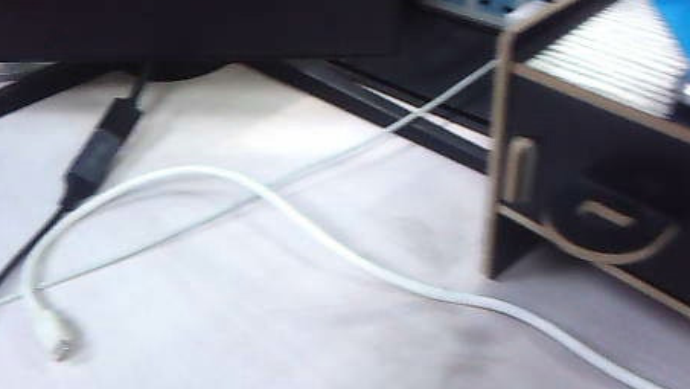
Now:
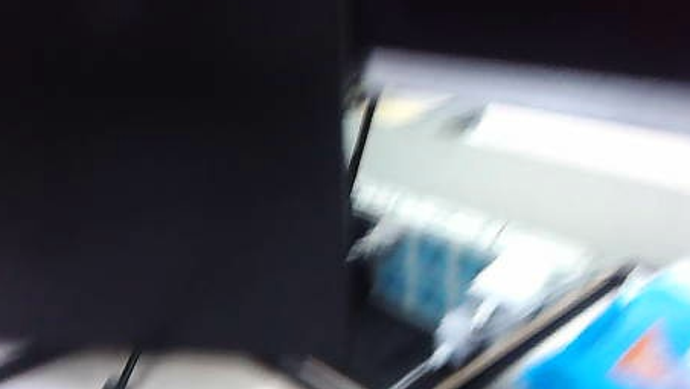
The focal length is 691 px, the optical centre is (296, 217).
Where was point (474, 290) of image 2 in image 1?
out of view
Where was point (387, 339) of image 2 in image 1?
[442, 47]
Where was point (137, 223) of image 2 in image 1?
out of view
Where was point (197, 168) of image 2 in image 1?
out of view
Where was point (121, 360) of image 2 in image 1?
[129, 84]
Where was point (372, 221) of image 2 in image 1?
out of view
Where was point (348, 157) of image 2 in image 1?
out of view
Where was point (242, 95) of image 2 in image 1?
out of view
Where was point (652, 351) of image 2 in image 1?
out of view
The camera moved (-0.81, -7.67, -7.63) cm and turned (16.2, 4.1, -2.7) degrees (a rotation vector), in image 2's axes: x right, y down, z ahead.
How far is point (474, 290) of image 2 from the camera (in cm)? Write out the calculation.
Match in image 1: out of view, so can't triangulate
Estimated depth ≈ 50.0 cm
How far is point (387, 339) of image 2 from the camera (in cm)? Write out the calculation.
Match in image 1: (442, 47)
Lens distortion: small
Without the rotation = (442, 47) rotated by (-16.2, -4.1, 2.7) degrees = (391, 252)
Shift in y = 252 − 339 = -87 px
Pixels from centre = 252 − 217 = 35 px
Depth = (focal length × move down − pixels from centre × move ahead) / shift = (691 × (-7.67) − 35 × (-7.63)) / (-87) = (-5299.97 − (-267.05)) / (-87) = -5032.92 / (-87) = 57.8 cm
